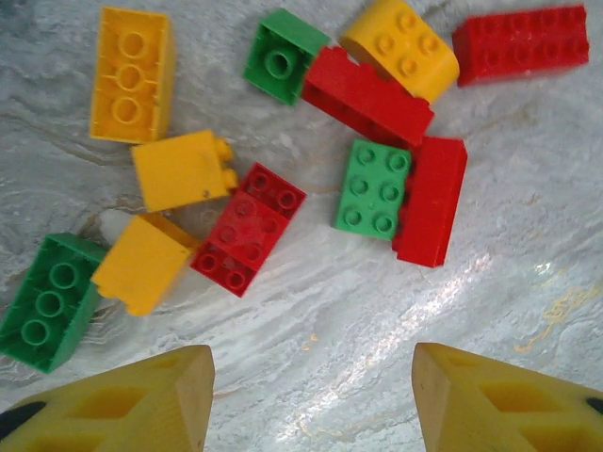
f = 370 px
> To guide a person at the camera from the yellow brick at pixel (137, 44) to the green brick at pixel (287, 42), do I say go right or left?
right
> In image pixels, stepping by dx = x of the yellow brick at pixel (137, 44) minus x of the green brick at pixel (287, 42) moves you which way, left or right?
left
